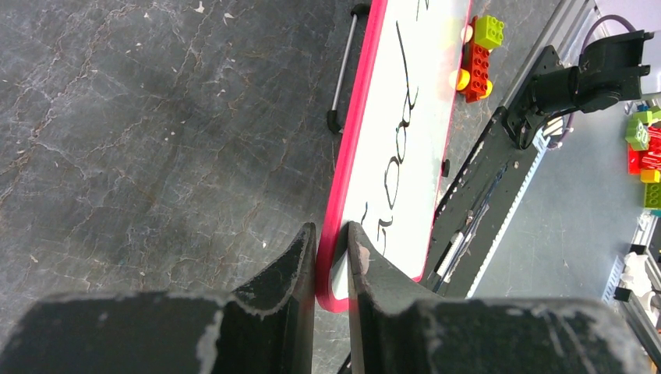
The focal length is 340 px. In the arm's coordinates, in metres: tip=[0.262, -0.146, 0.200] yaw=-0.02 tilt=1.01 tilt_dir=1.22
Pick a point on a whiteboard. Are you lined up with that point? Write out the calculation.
Whiteboard: pixel (387, 181)
Spot straight below the gripper: (239, 215)
Offset right in the picture ≈ 0.043 m
Offset up in the picture ≈ 0.024 m
Picture right, in the arm's axes = (cos(yaw), sin(yaw)) = (cos(-0.02), sin(-0.02)) = (1.000, -0.020)
Picture up, in the arm's axes = (-sin(yaw), cos(yaw)) = (0.020, 1.000)
Move = offset right × picture right + offset up × picture up = 0.043 × (1.000, -0.020) + 0.024 × (0.020, 1.000) = (0.043, 0.023) m
New position = tip + move = (0.262, -0.146) + (0.043, 0.023) = (0.305, -0.123) m
Length of the move = √(0.043² + 0.023²) = 0.049 m
Lined up (within 0.02 m)? 0.049 ≥ 0.02, so no
